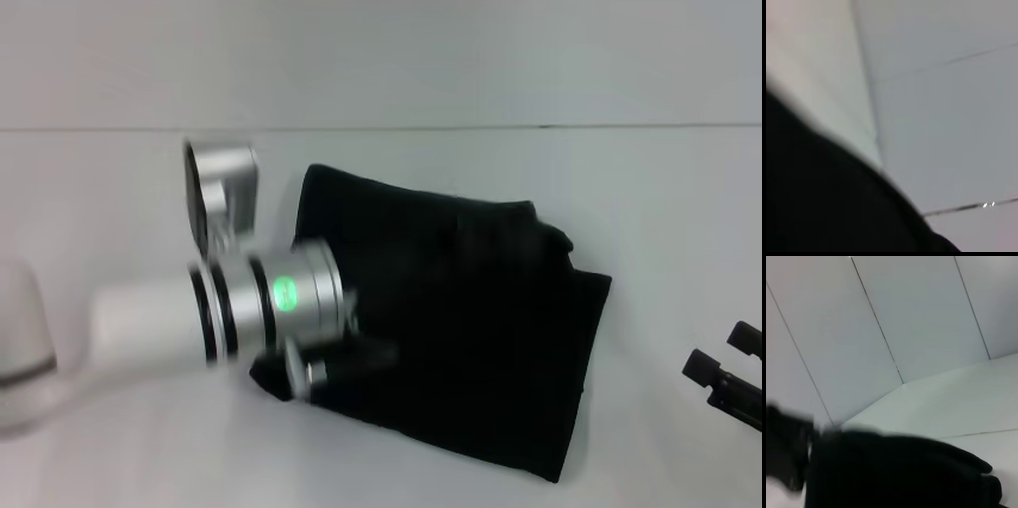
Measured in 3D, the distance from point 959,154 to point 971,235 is 172 mm.
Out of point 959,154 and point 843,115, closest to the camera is point 843,115.
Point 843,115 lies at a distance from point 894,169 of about 212 mm.
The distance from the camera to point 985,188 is 678 mm.
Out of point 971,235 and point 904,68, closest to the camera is point 971,235.
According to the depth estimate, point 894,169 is 734 mm from the camera.
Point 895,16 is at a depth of 865 mm.
